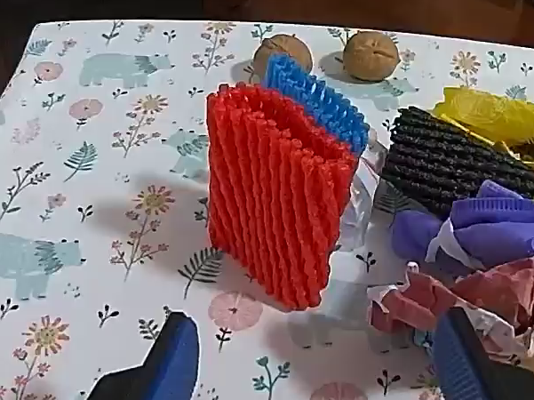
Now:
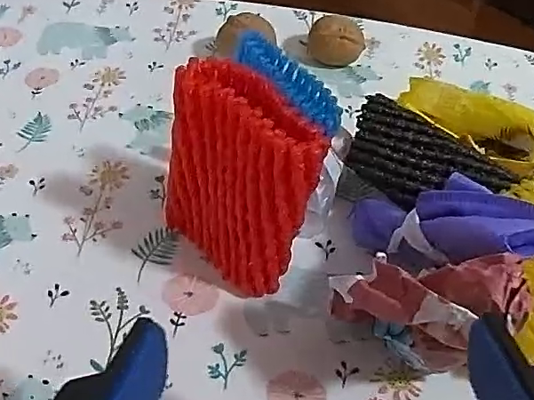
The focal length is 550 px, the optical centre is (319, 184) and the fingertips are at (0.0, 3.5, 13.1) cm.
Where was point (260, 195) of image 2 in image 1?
[294, 213]
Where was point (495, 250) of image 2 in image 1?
[523, 254]
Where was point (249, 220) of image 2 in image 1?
[286, 237]
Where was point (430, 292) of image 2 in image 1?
[459, 298]
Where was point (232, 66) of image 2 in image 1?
[261, 90]
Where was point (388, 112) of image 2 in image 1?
[422, 124]
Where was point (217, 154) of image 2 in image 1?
[251, 176]
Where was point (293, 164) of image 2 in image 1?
[322, 181]
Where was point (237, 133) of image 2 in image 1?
[269, 155]
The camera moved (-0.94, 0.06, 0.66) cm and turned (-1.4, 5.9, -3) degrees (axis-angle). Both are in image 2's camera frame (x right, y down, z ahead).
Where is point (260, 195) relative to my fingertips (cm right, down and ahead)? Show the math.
In image 1: (294, 213)
Lens distortion: small
Without the rotation = (294, 213) rotated by (1.4, -5.9, 3) degrees = (236, 197)
Parallax in x = 236 - 260 = -24 px
Pixels from centre = 236 - 319 = -83 px
Depth = (focal length · move right - pixels from centre · move ahead) / parallax = (550 · (-0.94) - (-83) · 0.66) / (-24) = (-517 - (-54.78)) / (-24) = -462.22 / (-24) = 19.3 cm
Right of the camera = (x - centre x) · depth / focal length = (260 - 319) · 19.3 / 550 = -2.1 cm
Down from the camera = (y - centre y) · depth / focal length = (195 - 184) · 19.3 / 550 = 0.4 cm
Offset = (right, down, depth) - fingertips = (-2.1, 0.4, 19.3) - (0.0, 3.5, 13.1) = (-2.1, -3.1, 6.2) cm
Between the fingers? no
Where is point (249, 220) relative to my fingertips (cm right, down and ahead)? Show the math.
In image 1: (286, 237)
Lens distortion: small
Without the rotation = (286, 237) rotated by (1.4, -5.9, 3) degrees = (226, 221)
Parallax in x = 226 - 249 = -23 px
Pixels from centre = 226 - 319 = -93 px
Depth = (focal length · move right - pixels from centre · move ahead) / parallax = (550 · (-0.94) - (-93) · 0.66) / (-23) = (-517 - (-61.38)) / (-23) = -455.62 / (-23) = 19.8 cm
Right of the camera = (x - centre x) · depth / focal length = (249 - 319) · 19.8 / 550 = -2.5 cm
Down from the camera = (y - centre y) · depth / focal length = (220 - 184) · 19.8 / 550 = 1.3 cm
Offset = (right, down, depth) - fingertips = (-2.5, 1.3, 19.8) - (0.0, 3.5, 13.1) = (-2.5, -2.2, 6.7) cm
Between the fingers? no
